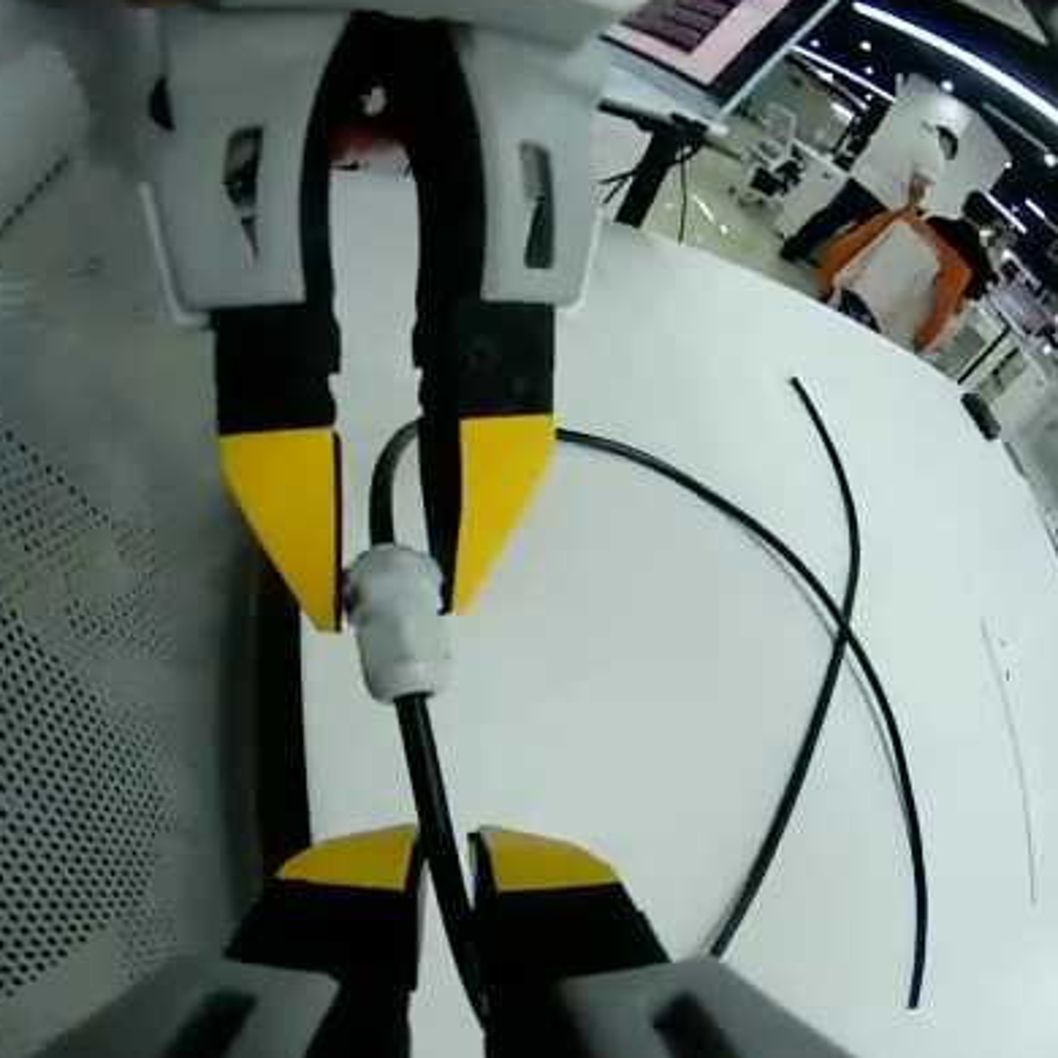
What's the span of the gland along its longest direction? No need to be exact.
3 cm.
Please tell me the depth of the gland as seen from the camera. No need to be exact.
11 cm.
